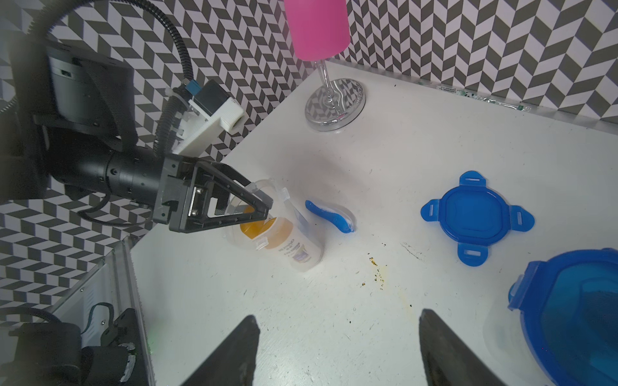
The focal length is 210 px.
**Question:** Check which is nearer my gripper tips — the gold cap at pixel (254, 229) or the blue toothbrush at pixel (331, 216).
**Answer:** The gold cap.

**Question:** How far must the arm move sideways so the gripper is aligned with the loose blue lid at pixel (475, 216)?
**Answer:** 0.200 meters right.

**Question:** Robot, how far forward along the gripper's pointing direction is the loose blue lid at pixel (475, 216) from your fingertips?
**Answer:** Approx. 0.194 meters.

